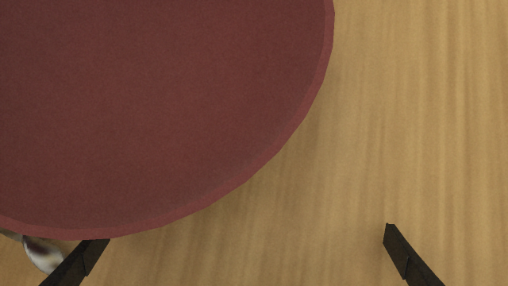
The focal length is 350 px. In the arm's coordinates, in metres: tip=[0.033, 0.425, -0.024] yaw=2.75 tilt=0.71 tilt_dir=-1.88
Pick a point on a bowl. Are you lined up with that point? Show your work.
Bowl: at (147, 106)
Where the gripper would land if it went straight down: (248, 233)
Error right in the picture ≈ -0.045 m
Error up in the picture ≈ 0.055 m
Picture right, in the arm's axes = (cos(yaw), sin(yaw)) = (cos(2.75), sin(2.75)) = (-0.924, 0.382)
Picture up, in the arm's axes = (-sin(yaw), cos(yaw)) = (-0.382, -0.924)
Move = error right × picture right + error up × picture up = -0.045 × (-0.924, 0.382) + 0.055 × (-0.382, -0.924) = (0.021, -0.068) m
New position = tip + move = (0.033, 0.425) + (0.021, -0.068) = (0.054, 0.357) m
Distance to move = √(0.021² + (-0.068)²) = 0.071 m
Lined up (within 0.02 m)? 0.071 ≥ 0.02, so no
